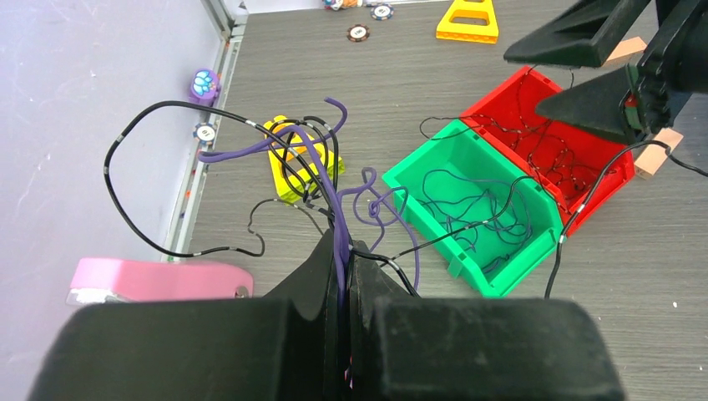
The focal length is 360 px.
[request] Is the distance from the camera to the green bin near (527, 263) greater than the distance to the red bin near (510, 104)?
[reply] no
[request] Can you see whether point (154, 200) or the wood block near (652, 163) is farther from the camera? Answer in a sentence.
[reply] Point (154, 200) is the farther one.
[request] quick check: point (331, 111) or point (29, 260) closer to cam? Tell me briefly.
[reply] Point (29, 260), I think.
